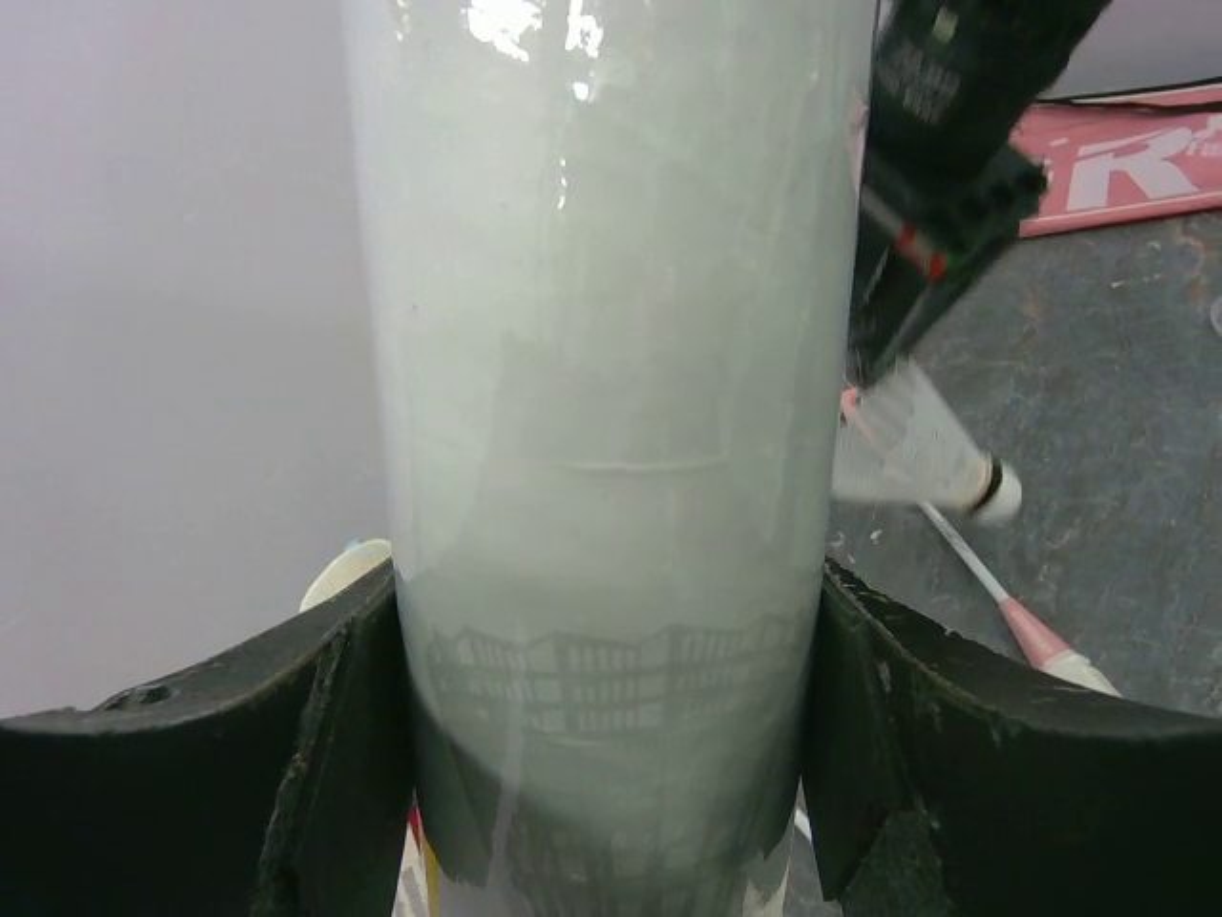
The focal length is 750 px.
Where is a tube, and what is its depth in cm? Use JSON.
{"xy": [608, 190], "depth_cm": 7.3}
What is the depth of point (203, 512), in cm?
59.9
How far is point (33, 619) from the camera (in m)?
0.550
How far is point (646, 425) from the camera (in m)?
0.080
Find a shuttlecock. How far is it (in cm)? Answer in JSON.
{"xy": [905, 449], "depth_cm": 30.8}
